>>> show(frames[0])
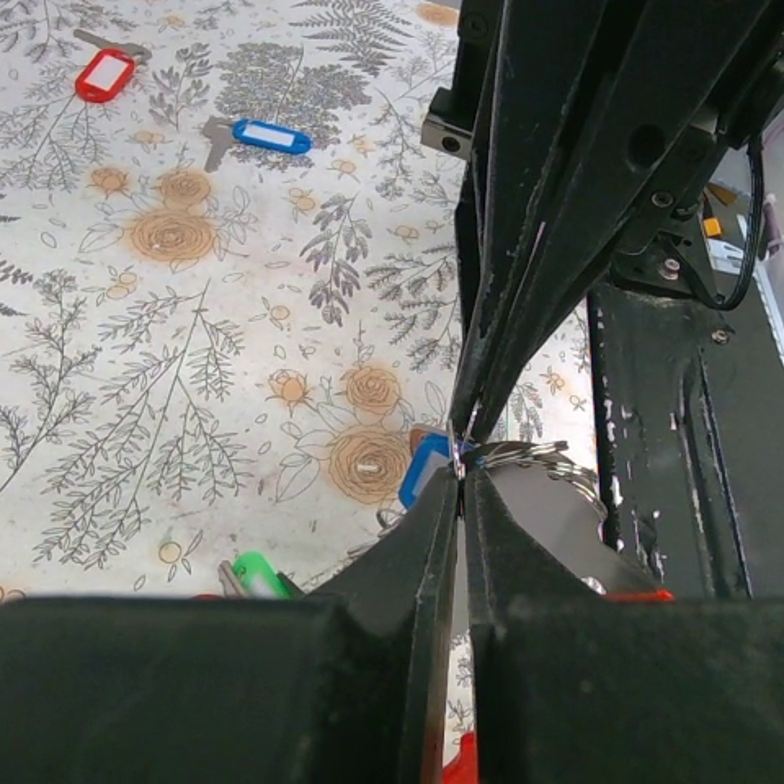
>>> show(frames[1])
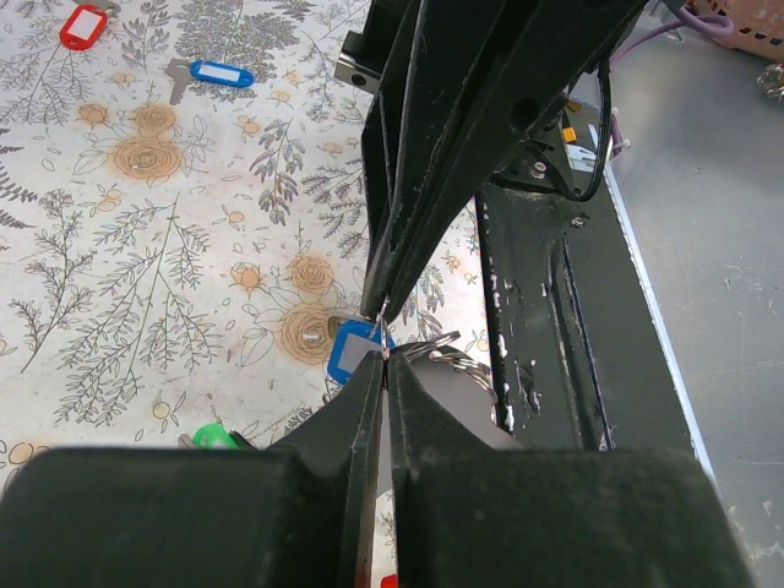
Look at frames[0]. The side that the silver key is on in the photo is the left.
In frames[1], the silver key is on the left.
